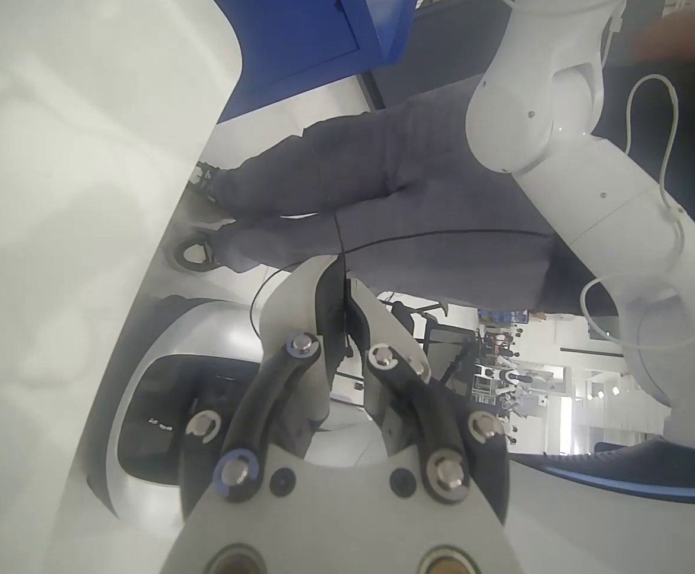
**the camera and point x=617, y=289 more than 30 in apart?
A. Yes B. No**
B

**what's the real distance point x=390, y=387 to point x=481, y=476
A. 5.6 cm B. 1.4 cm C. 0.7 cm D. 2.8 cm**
D

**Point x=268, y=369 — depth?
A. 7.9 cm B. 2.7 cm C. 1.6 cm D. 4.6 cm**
A

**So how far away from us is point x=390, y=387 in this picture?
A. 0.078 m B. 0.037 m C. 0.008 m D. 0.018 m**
A

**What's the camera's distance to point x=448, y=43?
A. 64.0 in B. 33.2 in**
A

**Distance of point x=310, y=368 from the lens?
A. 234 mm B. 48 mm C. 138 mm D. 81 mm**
D

